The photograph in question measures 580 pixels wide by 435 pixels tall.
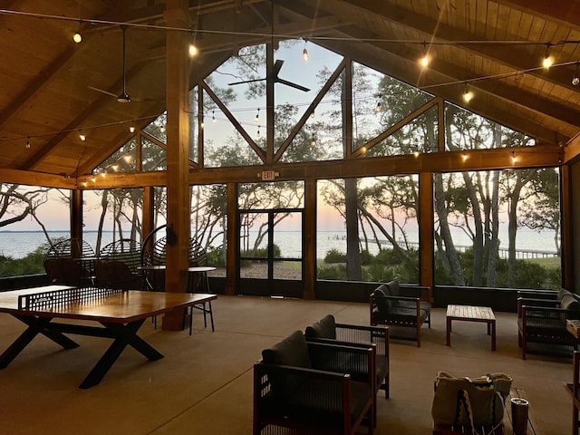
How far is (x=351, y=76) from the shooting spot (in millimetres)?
8414

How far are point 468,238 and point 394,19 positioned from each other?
13.9ft

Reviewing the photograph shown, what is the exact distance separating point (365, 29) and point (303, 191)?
349 centimetres

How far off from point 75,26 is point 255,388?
7455 millimetres

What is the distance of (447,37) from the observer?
512 centimetres

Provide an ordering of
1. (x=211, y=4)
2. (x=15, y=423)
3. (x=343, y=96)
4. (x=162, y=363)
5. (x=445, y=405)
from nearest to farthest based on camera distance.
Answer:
(x=445, y=405) < (x=15, y=423) < (x=162, y=363) < (x=211, y=4) < (x=343, y=96)

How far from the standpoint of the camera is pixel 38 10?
6.62 metres

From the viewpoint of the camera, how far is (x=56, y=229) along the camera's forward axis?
1099 cm

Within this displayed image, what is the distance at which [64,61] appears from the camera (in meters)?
7.59

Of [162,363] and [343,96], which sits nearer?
[162,363]

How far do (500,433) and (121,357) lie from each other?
13.5 ft

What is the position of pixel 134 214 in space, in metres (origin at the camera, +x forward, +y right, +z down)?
(10.55, -4.14, -0.08)

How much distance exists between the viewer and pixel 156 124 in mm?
10188

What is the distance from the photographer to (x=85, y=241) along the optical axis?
36.4ft

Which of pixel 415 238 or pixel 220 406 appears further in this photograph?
pixel 415 238

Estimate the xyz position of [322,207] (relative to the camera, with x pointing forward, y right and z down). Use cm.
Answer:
(874, 71, -23)

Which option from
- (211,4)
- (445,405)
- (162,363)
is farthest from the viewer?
(211,4)

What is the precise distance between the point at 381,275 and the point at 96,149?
8073 millimetres

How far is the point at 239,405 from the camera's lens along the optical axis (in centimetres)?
343

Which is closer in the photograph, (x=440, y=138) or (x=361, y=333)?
(x=361, y=333)

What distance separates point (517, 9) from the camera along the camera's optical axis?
3377mm

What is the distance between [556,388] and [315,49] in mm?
7505

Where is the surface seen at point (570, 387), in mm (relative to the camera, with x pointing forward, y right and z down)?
(3678, 2606, 1579)
